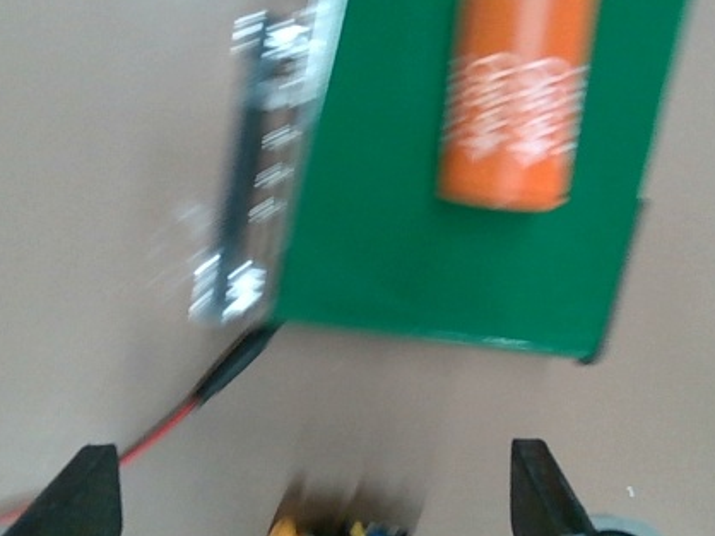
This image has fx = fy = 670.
Depth aside, aligning with the orange cylinder at (524, 17) needs a move of 3 inches right and 5 inches up.
Ignoring sideways offset, the orange cylinder at (524, 17) is ahead of the fingertips along the gripper's pointing direction by 3 inches.
